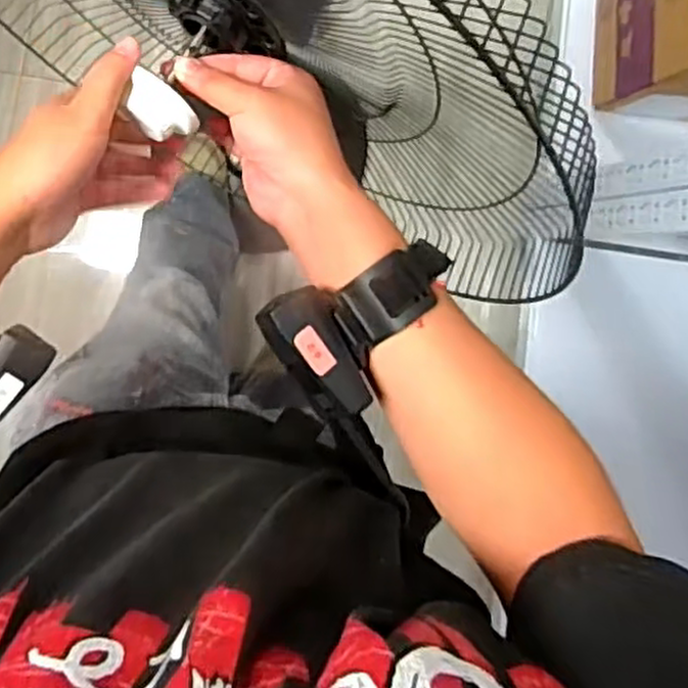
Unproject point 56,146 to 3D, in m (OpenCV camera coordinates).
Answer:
(-0.155, -0.106, 0.369)

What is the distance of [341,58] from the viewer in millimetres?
418

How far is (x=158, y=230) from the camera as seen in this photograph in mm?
1079

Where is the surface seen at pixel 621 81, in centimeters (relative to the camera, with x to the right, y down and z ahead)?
(45.5, -44.5, 121.3)

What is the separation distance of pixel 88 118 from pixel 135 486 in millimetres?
205

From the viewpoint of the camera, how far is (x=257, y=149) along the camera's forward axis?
40.2 centimetres

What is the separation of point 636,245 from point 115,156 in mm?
1199

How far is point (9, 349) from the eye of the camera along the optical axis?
15.08 inches

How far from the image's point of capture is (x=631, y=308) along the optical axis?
139.5cm

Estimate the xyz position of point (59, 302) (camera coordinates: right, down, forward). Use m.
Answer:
(-0.548, -0.090, 1.389)

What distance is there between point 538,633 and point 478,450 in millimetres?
79

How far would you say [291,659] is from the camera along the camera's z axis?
0.317m

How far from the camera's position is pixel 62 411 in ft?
2.055

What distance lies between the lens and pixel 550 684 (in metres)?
0.351

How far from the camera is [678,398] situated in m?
1.416
